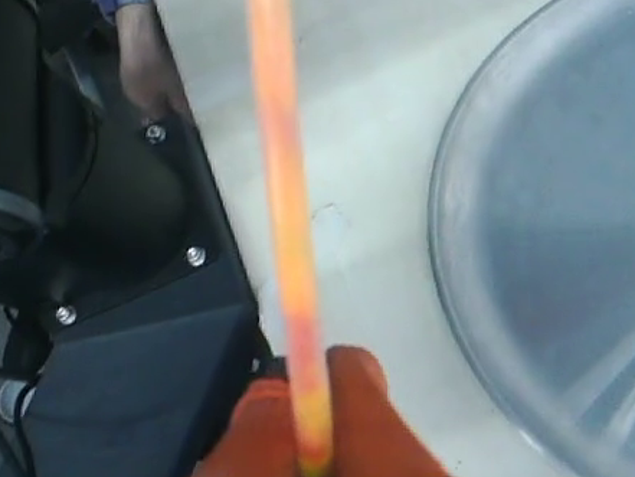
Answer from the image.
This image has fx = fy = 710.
(1) need distance the bench near 354,32 to the spot at pixel 166,117
A rough figure will do.
Solution: roughly 11 cm
(2) Please tell me the depth of the bench near 354,32 as seen from the camera. A rough figure will do.
Solution: roughly 38 cm
(3) Does the spot at pixel 354,382 appear closer to the camera than the spot at pixel 340,237 in this picture?
Solution: yes
(4) Check: the spot at pixel 425,90 nearer than 82 cm to camera?
Solution: yes
